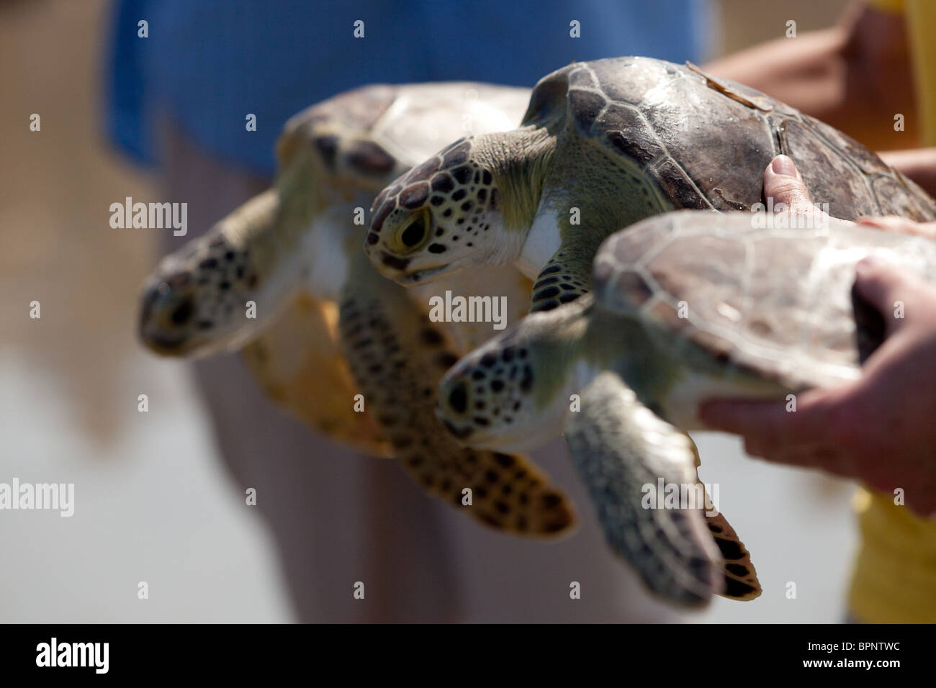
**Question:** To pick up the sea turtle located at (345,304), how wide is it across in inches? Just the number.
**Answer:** 9.5

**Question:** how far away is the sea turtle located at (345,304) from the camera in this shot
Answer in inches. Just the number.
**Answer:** 26.9

